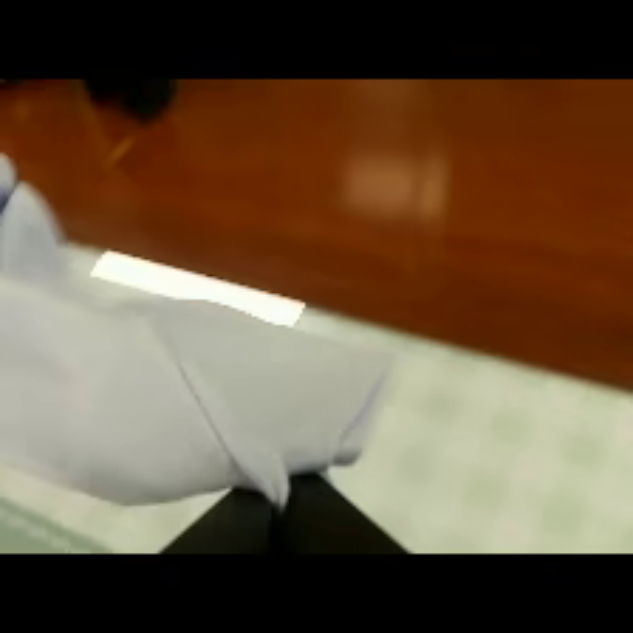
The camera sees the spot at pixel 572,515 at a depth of 0.644 meters.
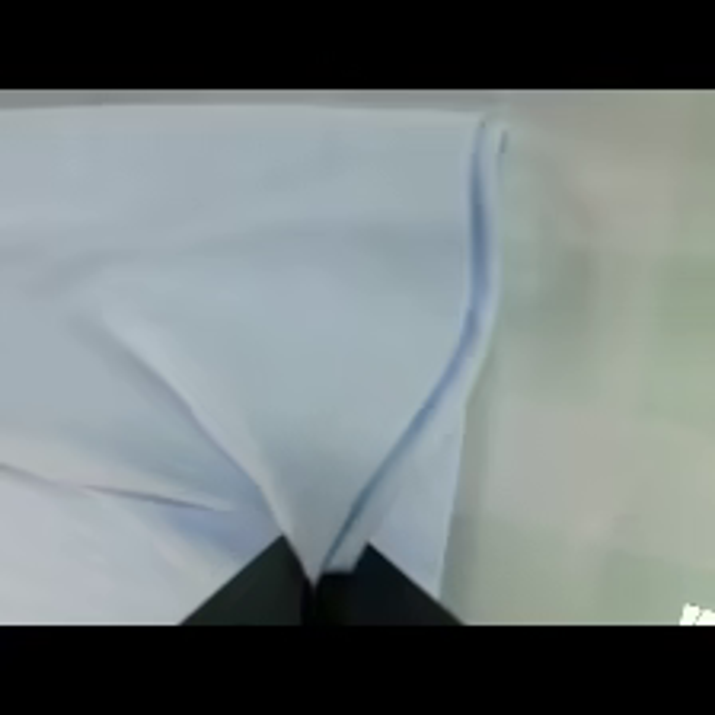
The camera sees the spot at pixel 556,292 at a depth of 0.191 meters.
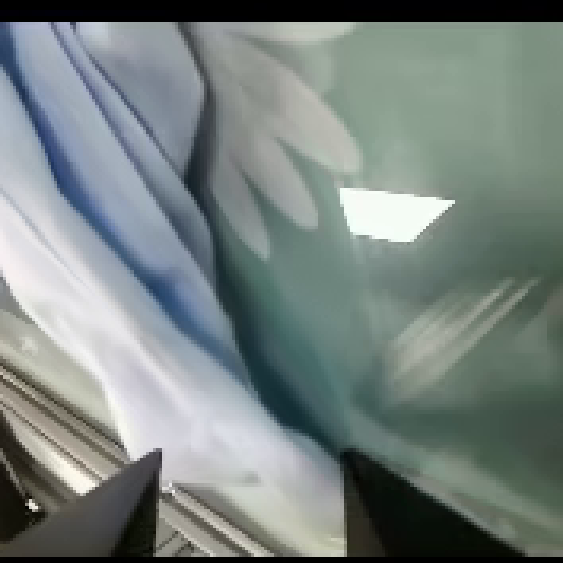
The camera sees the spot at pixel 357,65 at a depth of 0.125 meters.
